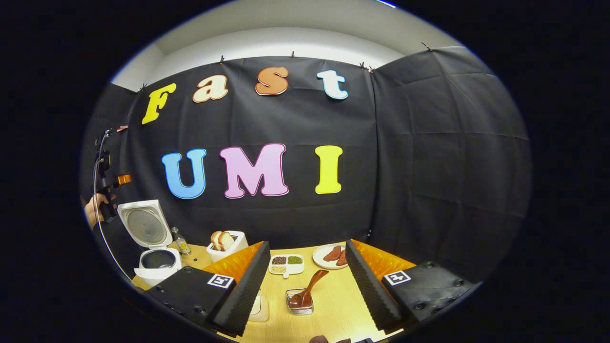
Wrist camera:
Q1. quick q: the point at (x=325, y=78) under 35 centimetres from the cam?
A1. No

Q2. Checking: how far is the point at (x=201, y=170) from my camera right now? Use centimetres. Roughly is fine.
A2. 73

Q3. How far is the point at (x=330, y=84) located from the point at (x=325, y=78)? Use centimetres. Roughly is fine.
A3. 6

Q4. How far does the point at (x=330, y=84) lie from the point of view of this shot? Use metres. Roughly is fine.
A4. 0.85

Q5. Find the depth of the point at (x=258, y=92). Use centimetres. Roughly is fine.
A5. 76

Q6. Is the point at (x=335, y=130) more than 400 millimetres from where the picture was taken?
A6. Yes

